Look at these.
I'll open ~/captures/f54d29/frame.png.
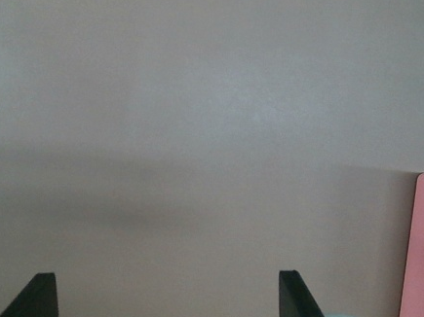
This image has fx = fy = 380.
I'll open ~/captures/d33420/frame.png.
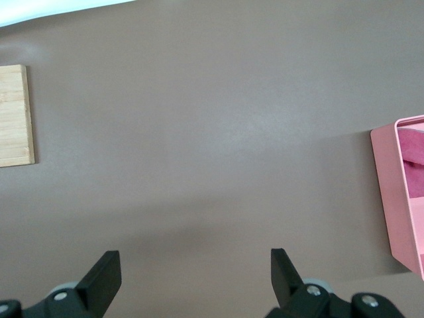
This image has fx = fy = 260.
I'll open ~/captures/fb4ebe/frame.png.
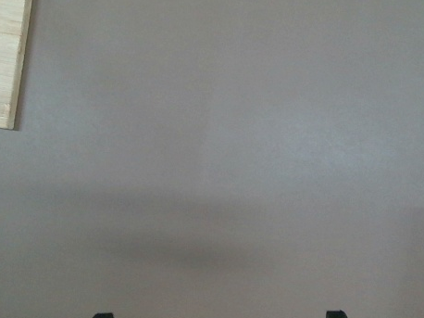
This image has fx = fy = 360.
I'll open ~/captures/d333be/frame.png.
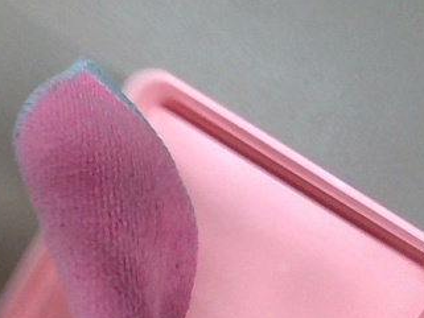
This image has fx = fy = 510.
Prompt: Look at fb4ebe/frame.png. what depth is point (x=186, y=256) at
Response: Point (x=186, y=256) sits about 0.59 m away.

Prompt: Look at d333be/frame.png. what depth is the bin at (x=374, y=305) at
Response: That's 0.34 m.

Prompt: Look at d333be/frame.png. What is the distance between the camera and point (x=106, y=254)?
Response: Close to 0.13 m.

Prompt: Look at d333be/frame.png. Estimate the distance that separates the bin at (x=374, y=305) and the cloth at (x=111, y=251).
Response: 0.26 m or so.

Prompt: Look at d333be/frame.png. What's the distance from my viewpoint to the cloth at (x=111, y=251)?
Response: It's roughly 0.13 m from the lens.

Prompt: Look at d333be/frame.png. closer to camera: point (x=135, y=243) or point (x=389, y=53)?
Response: Closer: point (x=135, y=243)

